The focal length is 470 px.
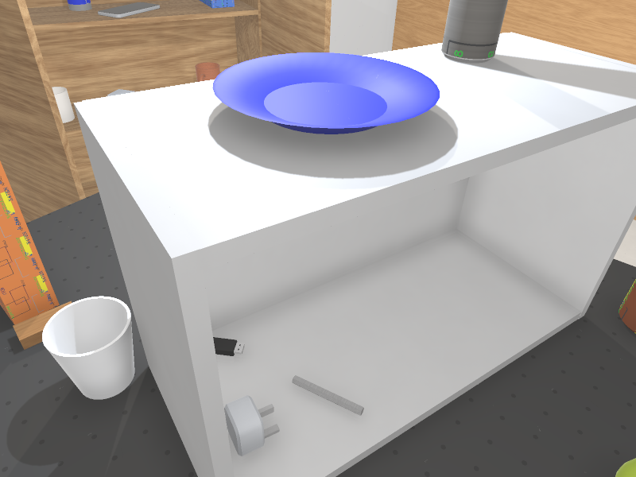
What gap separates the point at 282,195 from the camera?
0.252 m

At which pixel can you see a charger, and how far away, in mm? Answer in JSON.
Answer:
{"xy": [247, 424], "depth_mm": 412}

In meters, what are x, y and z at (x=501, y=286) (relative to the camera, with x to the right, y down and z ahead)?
(0.247, 0.065, 0.634)

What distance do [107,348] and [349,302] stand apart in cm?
28.6

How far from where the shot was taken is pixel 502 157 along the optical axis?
0.312m

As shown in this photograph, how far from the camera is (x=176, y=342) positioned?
0.277 metres

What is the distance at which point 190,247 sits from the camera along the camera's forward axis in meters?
0.213

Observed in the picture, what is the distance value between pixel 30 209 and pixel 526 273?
116.8cm

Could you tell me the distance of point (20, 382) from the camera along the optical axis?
0.506 meters

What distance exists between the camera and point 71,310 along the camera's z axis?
0.489m

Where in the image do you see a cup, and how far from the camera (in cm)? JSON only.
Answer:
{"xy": [89, 335], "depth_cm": 51.1}

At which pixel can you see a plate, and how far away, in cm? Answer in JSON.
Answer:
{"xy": [326, 91], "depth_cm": 37.5}

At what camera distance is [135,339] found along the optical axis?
55.8 cm

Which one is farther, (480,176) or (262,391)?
(480,176)

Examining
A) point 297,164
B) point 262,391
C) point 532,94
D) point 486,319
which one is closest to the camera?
point 297,164

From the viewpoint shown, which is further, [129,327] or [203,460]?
[129,327]

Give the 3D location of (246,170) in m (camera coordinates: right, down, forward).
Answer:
(-0.042, -0.040, 0.274)

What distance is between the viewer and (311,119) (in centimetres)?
32.8

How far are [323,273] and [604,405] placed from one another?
34.7cm
